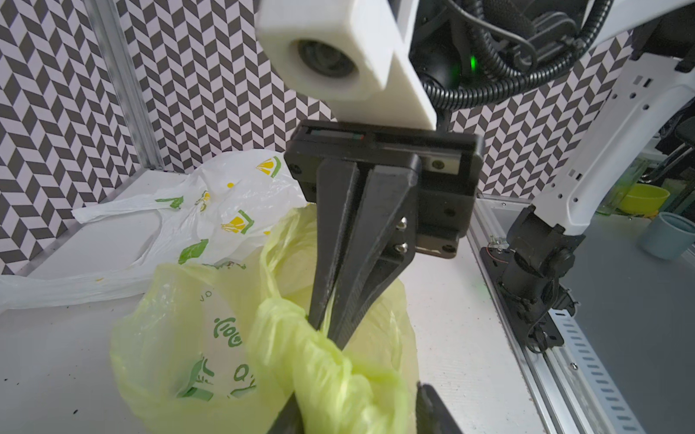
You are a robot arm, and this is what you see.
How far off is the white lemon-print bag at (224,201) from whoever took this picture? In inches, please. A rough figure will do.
20 inches
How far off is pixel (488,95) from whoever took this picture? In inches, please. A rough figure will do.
6 inches
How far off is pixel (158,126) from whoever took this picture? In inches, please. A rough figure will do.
25 inches
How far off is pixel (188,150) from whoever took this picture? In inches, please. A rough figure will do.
27 inches
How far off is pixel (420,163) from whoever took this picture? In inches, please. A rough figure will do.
5 inches
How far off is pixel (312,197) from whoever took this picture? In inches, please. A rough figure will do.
6 inches
